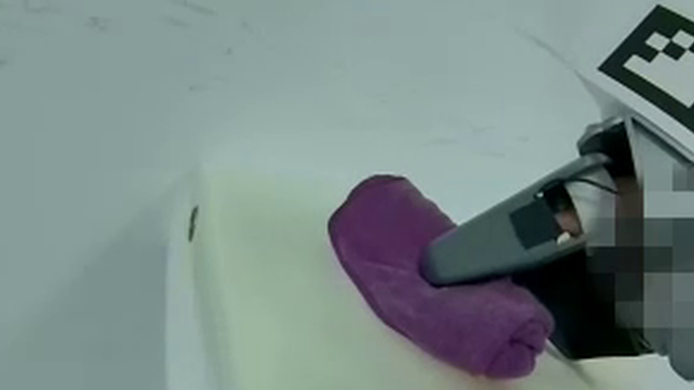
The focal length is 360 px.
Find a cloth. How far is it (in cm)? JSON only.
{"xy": [491, 328], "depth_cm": 16.5}
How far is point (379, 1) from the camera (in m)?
0.327
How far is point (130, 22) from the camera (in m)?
0.266
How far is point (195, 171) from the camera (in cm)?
34.4
